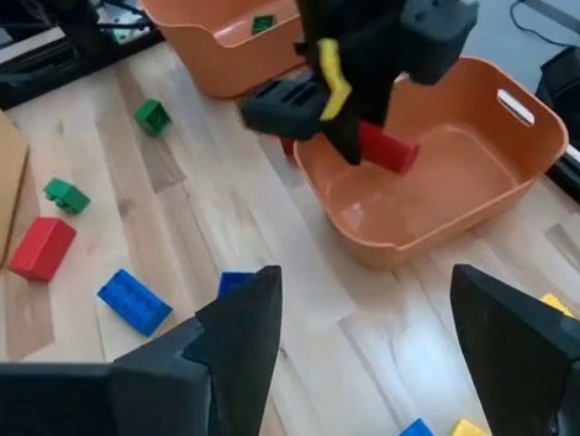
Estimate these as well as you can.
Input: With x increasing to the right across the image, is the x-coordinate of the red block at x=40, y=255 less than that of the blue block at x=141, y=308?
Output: Yes
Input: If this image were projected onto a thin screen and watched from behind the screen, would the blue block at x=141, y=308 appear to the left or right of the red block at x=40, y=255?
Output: Left
